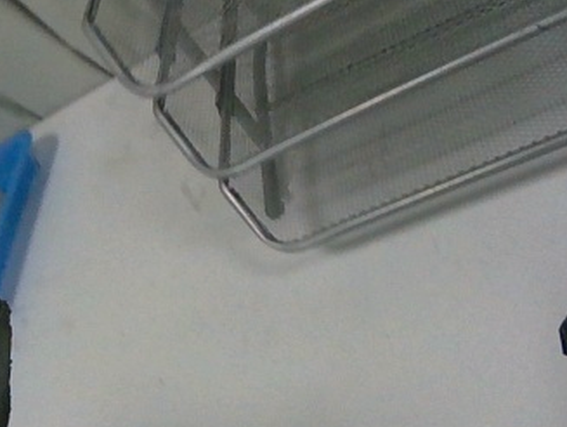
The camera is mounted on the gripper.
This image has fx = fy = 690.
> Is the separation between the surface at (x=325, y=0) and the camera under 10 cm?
No.
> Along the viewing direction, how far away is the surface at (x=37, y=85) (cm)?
~71.4 cm.
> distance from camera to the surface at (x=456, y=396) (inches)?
~13.2 in.
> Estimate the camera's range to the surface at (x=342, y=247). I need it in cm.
~42.2 cm.
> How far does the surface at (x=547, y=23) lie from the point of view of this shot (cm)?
~30.3 cm.
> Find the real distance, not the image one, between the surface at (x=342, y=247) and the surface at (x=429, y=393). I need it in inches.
~4.2 in.
